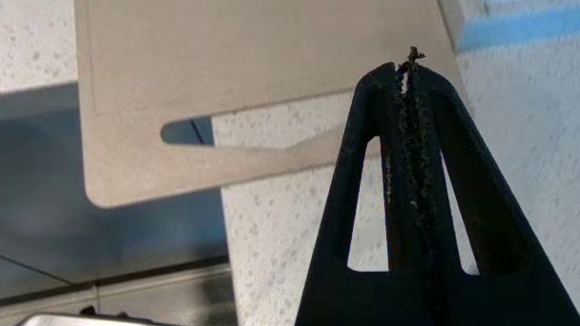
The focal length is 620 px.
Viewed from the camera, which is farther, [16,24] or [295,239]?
[16,24]

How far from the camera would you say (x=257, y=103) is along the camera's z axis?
0.399 meters

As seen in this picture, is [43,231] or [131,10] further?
[43,231]

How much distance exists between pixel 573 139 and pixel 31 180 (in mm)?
479

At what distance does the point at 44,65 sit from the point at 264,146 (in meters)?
0.164

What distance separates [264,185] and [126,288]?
95.9cm

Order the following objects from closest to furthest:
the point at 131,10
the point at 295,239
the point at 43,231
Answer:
1. the point at 295,239
2. the point at 131,10
3. the point at 43,231

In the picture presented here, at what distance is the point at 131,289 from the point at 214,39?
947 mm

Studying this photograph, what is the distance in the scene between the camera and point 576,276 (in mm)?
348

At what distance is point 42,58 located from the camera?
429 millimetres

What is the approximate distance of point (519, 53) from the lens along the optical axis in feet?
1.309

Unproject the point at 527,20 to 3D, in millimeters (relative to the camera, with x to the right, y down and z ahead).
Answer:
(150, -91, 375)

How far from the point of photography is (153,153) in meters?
0.392

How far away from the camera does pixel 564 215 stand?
361 mm

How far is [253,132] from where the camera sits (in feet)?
1.300

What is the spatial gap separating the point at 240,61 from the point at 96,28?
10.3 centimetres

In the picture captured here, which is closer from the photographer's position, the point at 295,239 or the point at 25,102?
the point at 295,239

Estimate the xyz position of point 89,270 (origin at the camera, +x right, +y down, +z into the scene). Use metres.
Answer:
(-0.336, 0.177, 1.086)

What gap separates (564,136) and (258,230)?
0.655 feet

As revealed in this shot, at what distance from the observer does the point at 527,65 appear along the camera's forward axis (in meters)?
0.396

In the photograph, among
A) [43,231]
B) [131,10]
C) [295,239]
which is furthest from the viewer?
[43,231]

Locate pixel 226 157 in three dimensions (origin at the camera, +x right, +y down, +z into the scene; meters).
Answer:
(-0.039, -0.004, 0.388)

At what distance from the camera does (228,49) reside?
41.2cm
